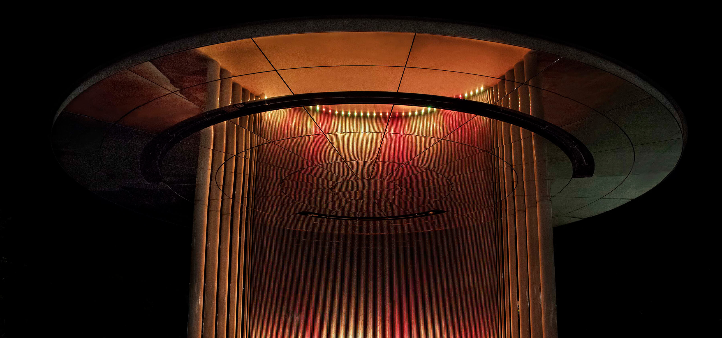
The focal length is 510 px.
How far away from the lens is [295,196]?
334 inches

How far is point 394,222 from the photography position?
10.1 m

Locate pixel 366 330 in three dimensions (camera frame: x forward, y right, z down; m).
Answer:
(10.83, 0.11, 3.42)

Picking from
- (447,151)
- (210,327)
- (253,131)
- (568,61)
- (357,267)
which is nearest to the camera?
(568,61)

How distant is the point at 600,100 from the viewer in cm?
527

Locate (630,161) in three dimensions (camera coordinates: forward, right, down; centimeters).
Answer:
(678, 356, -10)

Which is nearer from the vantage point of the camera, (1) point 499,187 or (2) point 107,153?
(2) point 107,153

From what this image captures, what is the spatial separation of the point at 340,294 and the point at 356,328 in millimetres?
793

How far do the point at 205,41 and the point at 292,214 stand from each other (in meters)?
5.19

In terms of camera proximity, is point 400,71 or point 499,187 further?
point 499,187

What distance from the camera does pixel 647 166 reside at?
7.03 metres

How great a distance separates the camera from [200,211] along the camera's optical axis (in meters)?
8.56

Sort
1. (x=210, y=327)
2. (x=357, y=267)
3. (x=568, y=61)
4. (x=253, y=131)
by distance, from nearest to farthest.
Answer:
(x=568, y=61) → (x=253, y=131) → (x=210, y=327) → (x=357, y=267)

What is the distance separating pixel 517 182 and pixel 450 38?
3.71 meters

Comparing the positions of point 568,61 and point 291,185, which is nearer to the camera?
point 568,61

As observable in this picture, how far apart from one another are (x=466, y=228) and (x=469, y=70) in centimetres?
507

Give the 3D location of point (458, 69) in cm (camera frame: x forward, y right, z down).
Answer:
(549, 105, -107)

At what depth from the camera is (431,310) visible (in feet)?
34.5

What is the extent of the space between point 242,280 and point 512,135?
18.7 feet

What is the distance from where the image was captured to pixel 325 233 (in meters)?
10.9

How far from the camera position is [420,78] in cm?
575

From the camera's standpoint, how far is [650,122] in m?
5.75

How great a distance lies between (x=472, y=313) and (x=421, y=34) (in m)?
6.70
